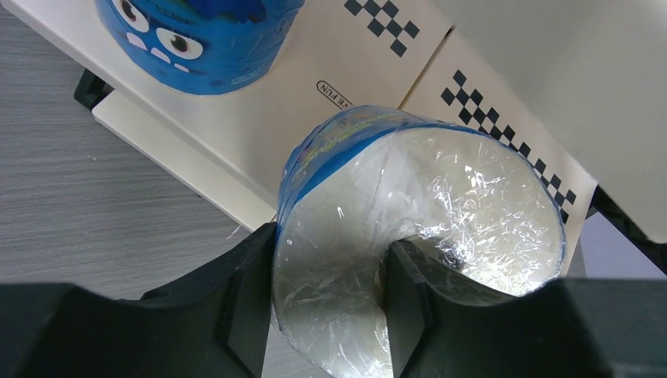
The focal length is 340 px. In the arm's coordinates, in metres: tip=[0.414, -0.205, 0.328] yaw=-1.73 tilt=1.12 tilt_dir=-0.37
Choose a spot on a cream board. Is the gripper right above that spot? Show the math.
Cream board: at (462, 94)
Spot straight below the gripper: (326, 231)
Offset right in the picture: about 0.160 m
Offset up in the picture: about 0.133 m
Picture right, in the arm's axes = (cos(yaw), sin(yaw)) = (cos(-1.73), sin(-1.73)) = (-0.159, -0.987)
Picture up, in the arm's axes = (-sin(yaw), cos(yaw)) = (0.987, -0.159)
Move = offset right * picture right + offset up * picture up = 0.160 * (-0.159, -0.987) + 0.133 * (0.987, -0.159) = (0.106, -0.179) m
Goal = tip + move = (0.414, -0.205) + (0.106, -0.179) = (0.520, -0.384) m
Length of the move = sqrt(0.106^2 + (-0.179)^2) = 0.208 m
Lined up (within 0.02 m)? 0.208 >= 0.02, so no
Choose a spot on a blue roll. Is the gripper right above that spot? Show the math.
Blue roll: at (204, 43)
Spot straight below the gripper: (326, 231)
Offset right in the picture: about -0.056 m
Offset up in the picture: about 0.086 m
Picture right, in the arm's axes = (cos(yaw), sin(yaw)) = (cos(-1.73), sin(-1.73)) = (-0.159, -0.987)
Picture up, in the arm's axes = (-sin(yaw), cos(yaw)) = (0.987, -0.159)
Move = offset right * picture right + offset up * picture up = -0.056 * (-0.159, -0.987) + 0.086 * (0.987, -0.159) = (0.094, 0.042) m
Goal = tip + move = (0.414, -0.205) + (0.094, 0.042) = (0.508, -0.163) m
Length of the move = sqrt(0.094^2 + 0.042^2) = 0.103 m
Lined up (within 0.02 m)? 0.103 >= 0.02, so no
